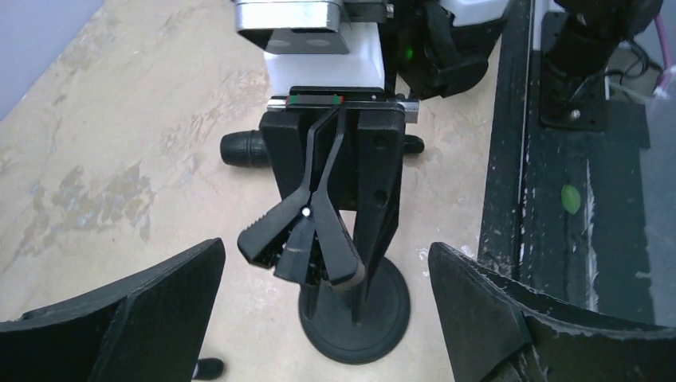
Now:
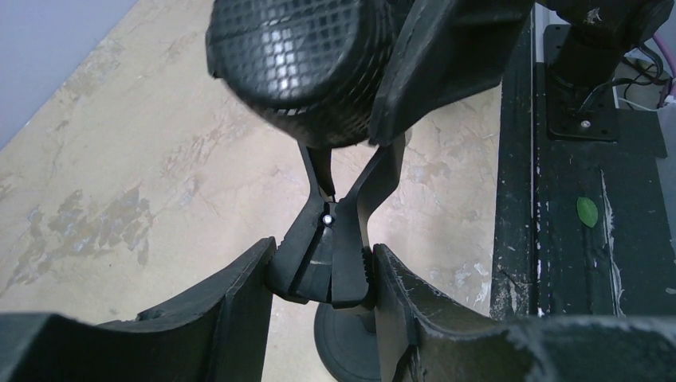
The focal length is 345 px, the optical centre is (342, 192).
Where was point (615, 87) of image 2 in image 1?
[607, 77]
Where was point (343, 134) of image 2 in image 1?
moved
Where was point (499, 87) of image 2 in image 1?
[494, 73]
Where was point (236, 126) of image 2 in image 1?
[234, 105]
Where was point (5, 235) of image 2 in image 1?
[8, 209]
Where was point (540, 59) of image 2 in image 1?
[536, 47]
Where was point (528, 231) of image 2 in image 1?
[514, 216]
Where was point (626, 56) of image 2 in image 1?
[619, 47]
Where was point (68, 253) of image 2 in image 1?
[71, 227]
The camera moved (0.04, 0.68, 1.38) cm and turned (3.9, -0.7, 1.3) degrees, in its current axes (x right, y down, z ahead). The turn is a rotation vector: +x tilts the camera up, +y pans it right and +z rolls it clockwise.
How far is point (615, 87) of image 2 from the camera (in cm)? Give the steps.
In image 1: (607, 77)
Lens distortion: small
With the camera's turn undone = (607, 77) rotated by (-3.9, 0.7, -1.3) degrees = (606, 96)
Disparity in x = 606 - 615 = -9 px, too small to triangulate
Estimated depth ≈ 41.1 cm
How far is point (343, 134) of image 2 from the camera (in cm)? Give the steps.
In image 1: it moved, so can't triangulate
Estimated depth ≈ 9.2 cm
